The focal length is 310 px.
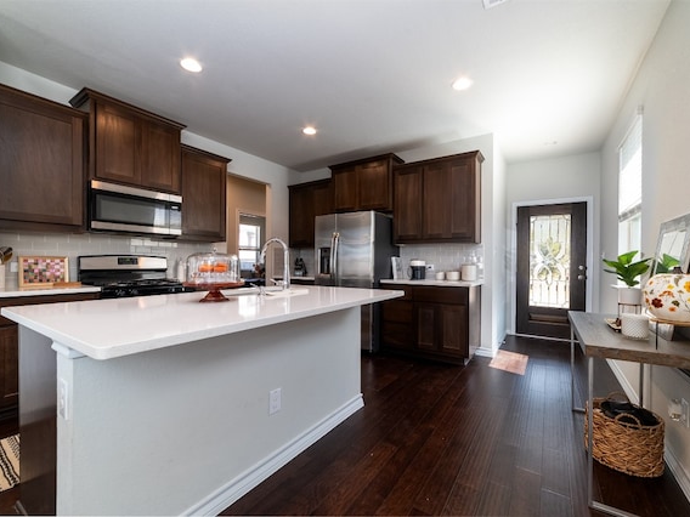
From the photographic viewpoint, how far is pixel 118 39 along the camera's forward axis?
2.23 m

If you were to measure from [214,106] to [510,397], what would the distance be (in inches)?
151

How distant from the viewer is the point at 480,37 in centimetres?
209

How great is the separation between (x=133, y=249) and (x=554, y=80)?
4.33 metres

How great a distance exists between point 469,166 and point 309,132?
194cm

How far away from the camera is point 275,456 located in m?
1.72

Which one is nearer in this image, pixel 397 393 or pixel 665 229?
pixel 665 229

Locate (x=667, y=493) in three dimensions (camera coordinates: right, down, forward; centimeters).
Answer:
(160, 117, 150)

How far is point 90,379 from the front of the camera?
106 centimetres

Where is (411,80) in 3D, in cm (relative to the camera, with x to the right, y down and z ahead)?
(57, -152, 265)

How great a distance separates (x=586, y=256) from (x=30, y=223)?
6.11 m

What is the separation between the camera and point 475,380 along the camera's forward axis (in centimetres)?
297

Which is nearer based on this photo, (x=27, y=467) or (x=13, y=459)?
(x=27, y=467)

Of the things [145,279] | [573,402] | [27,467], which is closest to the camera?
[27,467]

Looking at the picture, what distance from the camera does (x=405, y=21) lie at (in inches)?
78.0

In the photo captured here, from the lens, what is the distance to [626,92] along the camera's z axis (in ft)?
9.00

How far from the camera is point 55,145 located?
8.58 feet

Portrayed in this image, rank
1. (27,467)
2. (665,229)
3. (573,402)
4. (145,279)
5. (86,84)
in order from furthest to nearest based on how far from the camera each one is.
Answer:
(145,279) > (86,84) > (573,402) > (665,229) > (27,467)

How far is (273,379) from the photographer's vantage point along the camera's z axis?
175cm

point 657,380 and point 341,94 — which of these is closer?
point 657,380

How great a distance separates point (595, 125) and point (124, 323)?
462 cm

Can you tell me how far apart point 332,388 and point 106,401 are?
137cm

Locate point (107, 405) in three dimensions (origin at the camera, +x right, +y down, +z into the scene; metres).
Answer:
(-0.81, 0.51, 1.10)
